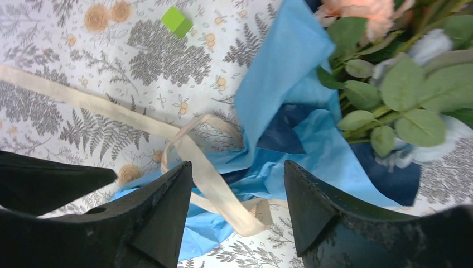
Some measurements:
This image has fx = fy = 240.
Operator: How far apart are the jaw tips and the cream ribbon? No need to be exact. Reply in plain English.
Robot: From the end effector fingertips to the cream ribbon it is 10 cm.
